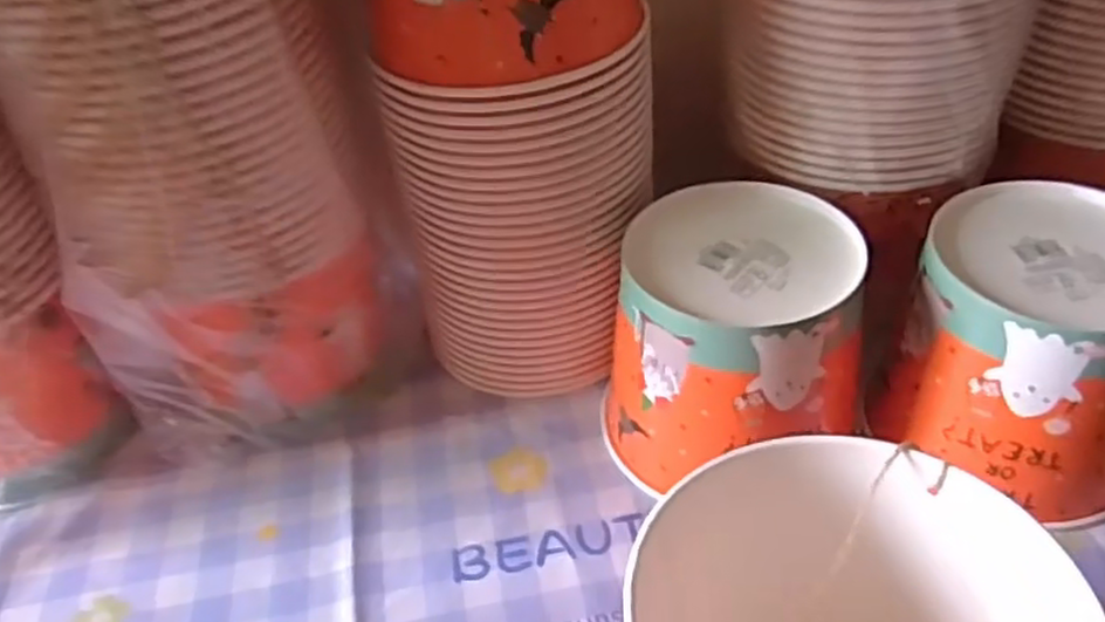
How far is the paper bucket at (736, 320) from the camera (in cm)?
50.8
